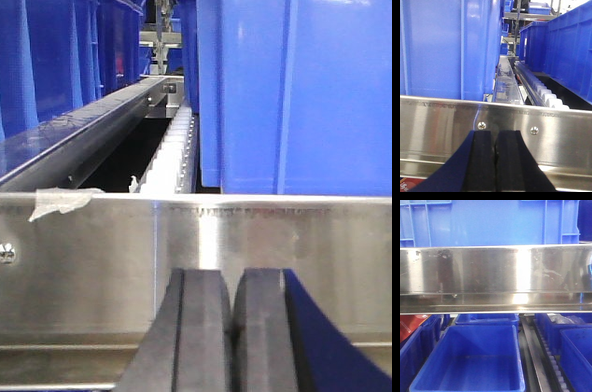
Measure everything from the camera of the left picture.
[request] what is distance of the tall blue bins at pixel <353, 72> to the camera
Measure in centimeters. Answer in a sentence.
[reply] The depth of the tall blue bins at pixel <353, 72> is 20.8 centimeters.
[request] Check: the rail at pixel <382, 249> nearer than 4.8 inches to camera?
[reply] No.
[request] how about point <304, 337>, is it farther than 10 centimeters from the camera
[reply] No.
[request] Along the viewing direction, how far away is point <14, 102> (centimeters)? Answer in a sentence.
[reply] Measured from the camera, point <14, 102> is 34.1 centimeters away.
